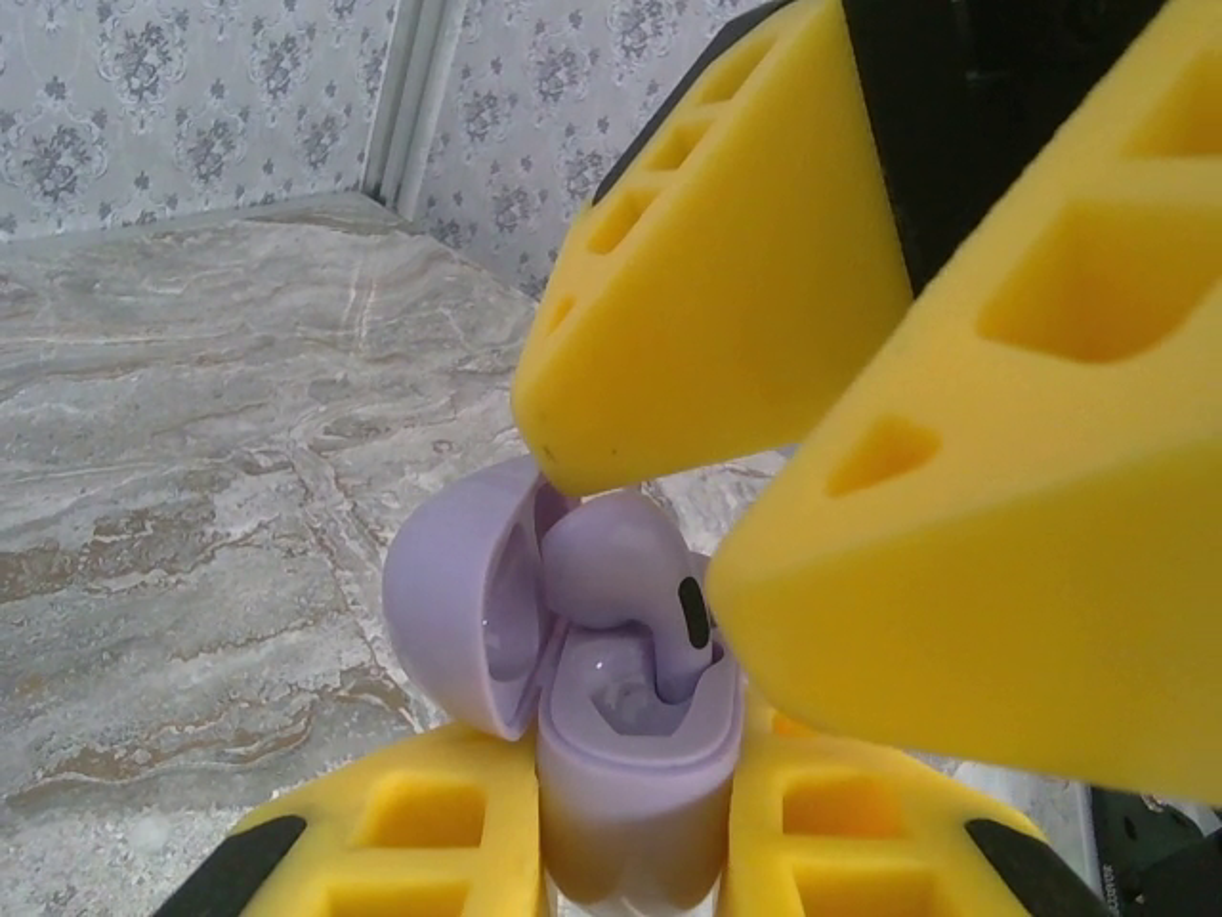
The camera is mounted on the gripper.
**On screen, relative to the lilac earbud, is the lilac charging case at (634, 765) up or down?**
down

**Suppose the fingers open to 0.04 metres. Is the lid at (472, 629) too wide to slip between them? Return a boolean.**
false

